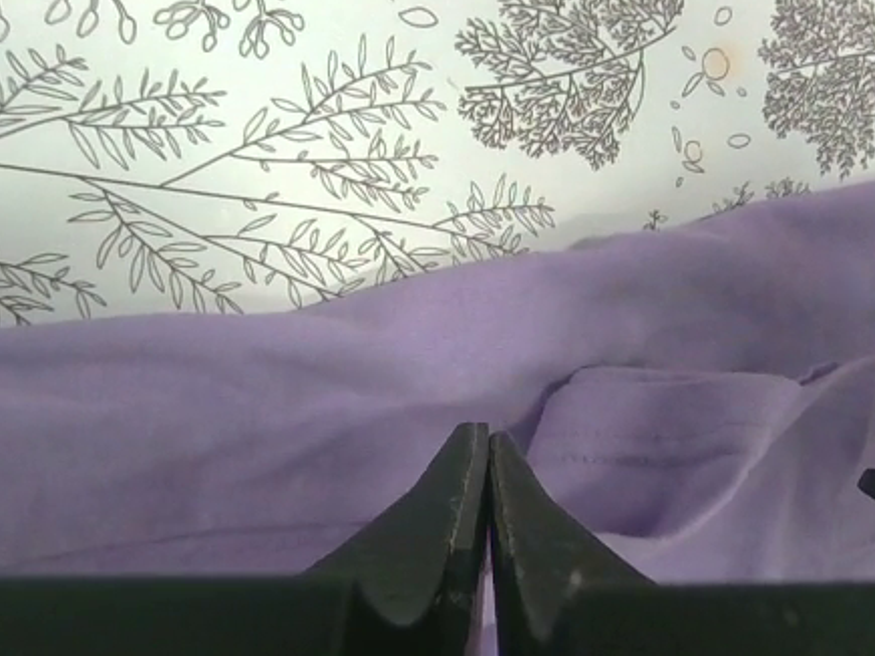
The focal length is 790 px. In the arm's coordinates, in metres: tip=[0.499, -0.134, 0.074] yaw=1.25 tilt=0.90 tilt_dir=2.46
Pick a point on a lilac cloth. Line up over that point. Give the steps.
Lilac cloth: pixel (701, 381)
Where the gripper would land: (419, 419)
Offset right in the picture ≈ 0.055 m
Offset up in the picture ≈ 0.010 m
Picture right, in the arm's axes = (cos(yaw), sin(yaw)) = (cos(1.25), sin(1.25)) = (0.315, 0.949)
Picture up, in the arm's axes = (-sin(yaw), cos(yaw)) = (-0.949, 0.315)
Move = offset right × picture right + offset up × picture up = 0.055 × (0.315, 0.949) + 0.010 × (-0.949, 0.315) = (0.008, 0.055) m
Goal = tip + move = (0.499, -0.134) + (0.008, 0.055) = (0.507, -0.079) m
Length of the move = √(0.008² + 0.055²) = 0.056 m
Lined up before moving (within 0.02 m)? 0.056 ≥ 0.02, so no
